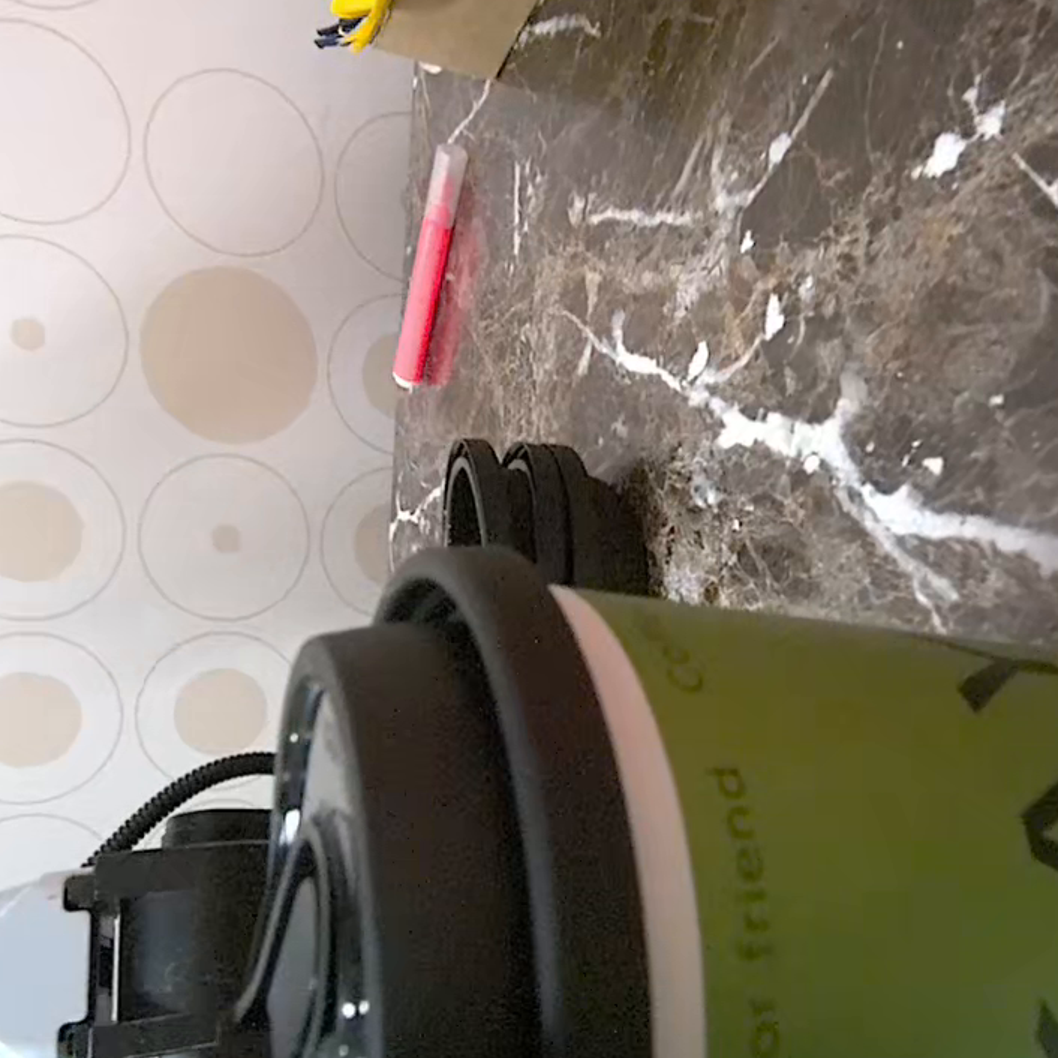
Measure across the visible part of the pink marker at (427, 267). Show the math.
Real span: about 13.0 cm
Edge pixels: (404, 389), (452, 144)
Apparent span = sqrt((452 - 404)^2 + (389 - 144)^2) = 250 px
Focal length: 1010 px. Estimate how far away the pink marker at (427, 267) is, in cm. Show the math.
Distance from the camera = focal length * real span / apparent span = 1010 * 13.0 / 250 = 52.5 cm
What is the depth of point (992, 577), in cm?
18.7
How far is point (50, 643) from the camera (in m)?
0.633
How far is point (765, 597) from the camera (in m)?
0.257
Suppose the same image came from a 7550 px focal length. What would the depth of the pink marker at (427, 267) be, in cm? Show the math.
Distance from the camera = focal length * real span / apparent span = 7550 * 13.0 / 250 = 392.6 cm
